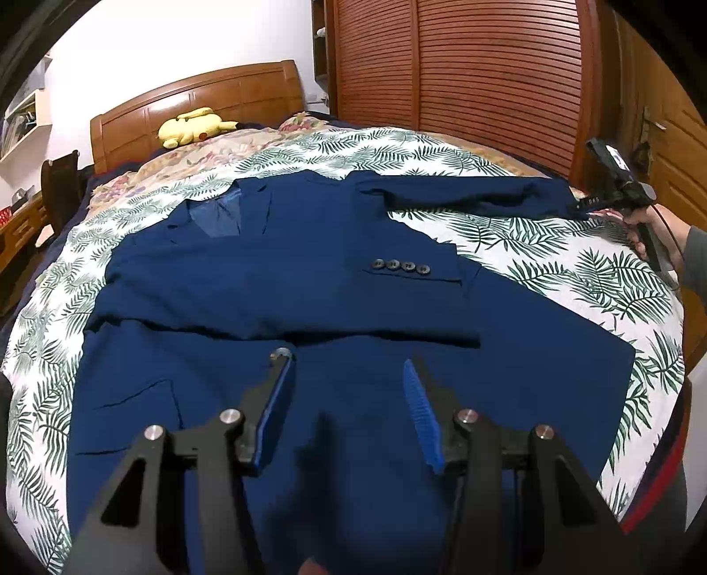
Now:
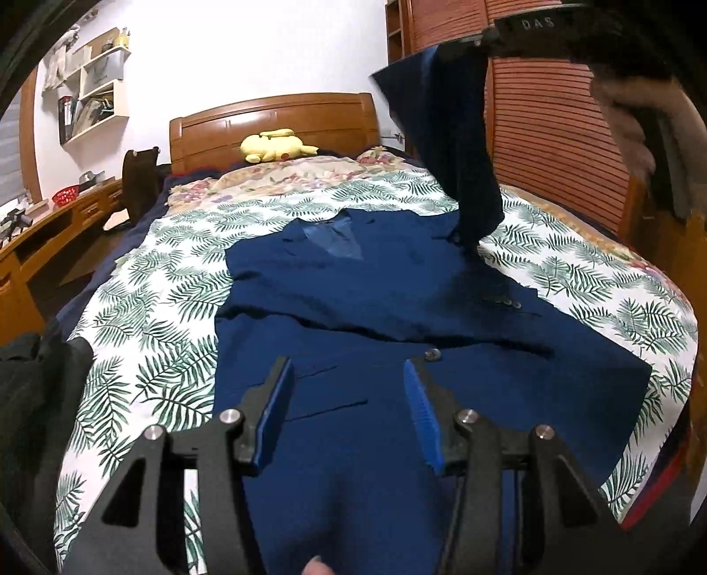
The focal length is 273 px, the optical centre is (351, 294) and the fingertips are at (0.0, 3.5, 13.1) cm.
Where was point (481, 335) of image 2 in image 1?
[370, 320]
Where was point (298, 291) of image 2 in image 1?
[157, 288]
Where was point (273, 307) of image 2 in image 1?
[126, 312]
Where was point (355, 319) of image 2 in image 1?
[198, 316]
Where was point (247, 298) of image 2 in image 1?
[107, 304]
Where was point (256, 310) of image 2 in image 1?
[114, 318]
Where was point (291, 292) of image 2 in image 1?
[149, 290]
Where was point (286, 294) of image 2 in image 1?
[142, 294]
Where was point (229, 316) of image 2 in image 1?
[96, 327]
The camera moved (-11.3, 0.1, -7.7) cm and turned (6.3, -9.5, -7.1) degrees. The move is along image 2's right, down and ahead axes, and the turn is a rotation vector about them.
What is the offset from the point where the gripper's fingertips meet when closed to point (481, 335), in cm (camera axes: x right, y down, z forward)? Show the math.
In image 1: (370, 320)
Lens distortion: too large to triangulate
Depth: about 27.8 cm
Right of the camera: about 14.6 cm
Down from the camera: about 4.6 cm
From the fingertips = (right, down, depth) - fingertips = (14.6, 4.6, 27.8) - (0.0, 3.5, 13.1) = (14.6, 1.1, 14.7) cm
Would the fingertips close on that exact spot? no
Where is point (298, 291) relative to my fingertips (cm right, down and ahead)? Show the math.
In image 1: (157, 288)
Lens distortion: too large to triangulate
Depth: about 35.7 cm
Right of the camera = (x - centre x) * depth / focal length = (298 - 351) * 35.7 / 273 = -6.9 cm
Down from the camera = (y - centre y) * depth / focal length = (291 - 294) * 35.7 / 273 = -0.4 cm
From the fingertips = (right, down, depth) - fingertips = (-6.9, -0.4, 35.7) - (0.0, 3.5, 13.1) = (-6.9, -3.9, 22.6) cm
Would the fingertips close on that exact spot? no
